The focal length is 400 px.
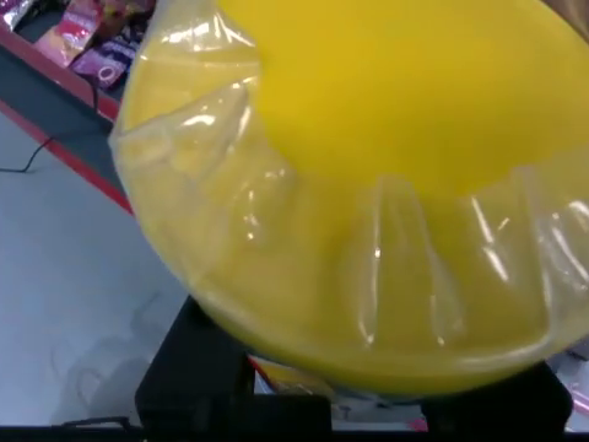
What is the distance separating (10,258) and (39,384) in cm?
38.8

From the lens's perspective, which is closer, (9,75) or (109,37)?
(109,37)

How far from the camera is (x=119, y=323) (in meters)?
1.08

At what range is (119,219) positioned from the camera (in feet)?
3.92

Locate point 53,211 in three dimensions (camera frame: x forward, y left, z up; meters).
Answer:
(1.221, 0.740, 0.028)

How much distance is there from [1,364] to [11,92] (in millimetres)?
856

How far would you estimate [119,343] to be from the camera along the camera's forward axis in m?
1.06

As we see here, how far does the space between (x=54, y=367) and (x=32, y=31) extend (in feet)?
2.68

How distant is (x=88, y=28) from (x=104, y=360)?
0.80 metres

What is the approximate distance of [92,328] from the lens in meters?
1.08

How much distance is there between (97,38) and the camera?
2.675ft

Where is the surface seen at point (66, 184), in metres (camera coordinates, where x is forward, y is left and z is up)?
(1.254, 0.716, 0.113)

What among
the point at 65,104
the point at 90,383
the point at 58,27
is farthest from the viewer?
the point at 65,104

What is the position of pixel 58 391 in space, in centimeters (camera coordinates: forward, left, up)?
(101.9, 60.5, -43.6)

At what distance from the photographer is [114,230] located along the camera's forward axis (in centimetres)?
118.4

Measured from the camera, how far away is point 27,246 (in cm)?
118.2

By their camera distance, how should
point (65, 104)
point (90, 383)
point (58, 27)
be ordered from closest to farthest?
point (58, 27) < point (90, 383) < point (65, 104)

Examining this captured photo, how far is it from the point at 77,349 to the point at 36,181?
56.8 centimetres

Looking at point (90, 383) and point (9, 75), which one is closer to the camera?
point (90, 383)

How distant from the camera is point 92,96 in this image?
774 mm

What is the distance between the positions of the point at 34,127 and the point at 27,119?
3.7 cm

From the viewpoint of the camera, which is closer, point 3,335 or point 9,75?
point 3,335

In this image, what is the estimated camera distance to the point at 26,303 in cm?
111.2
